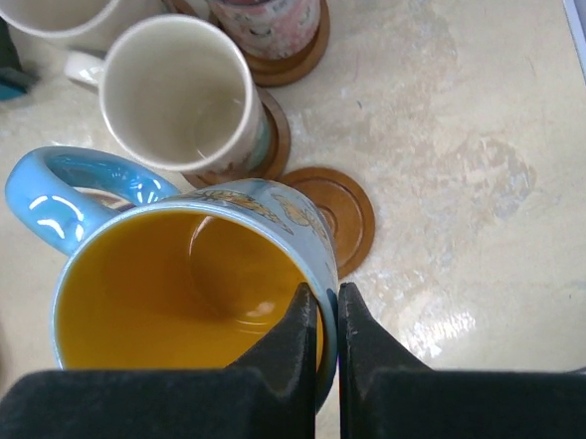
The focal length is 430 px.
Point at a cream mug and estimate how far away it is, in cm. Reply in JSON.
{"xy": [180, 102], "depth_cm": 34.1}
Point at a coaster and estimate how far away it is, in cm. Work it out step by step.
Position in the image: (338, 196)
Opposite edges: (310, 167), (366, 256)
Size in pixels = √((366 - 310)² + (256 - 167)²) = 105 px
Actual size ≈ 9.6 cm
Depth = focal length × actual size / size in pixels = 430 × 9.6 / 105 = 39.3 cm
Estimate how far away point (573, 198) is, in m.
0.407
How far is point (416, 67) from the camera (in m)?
0.399
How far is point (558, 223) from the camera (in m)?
0.408
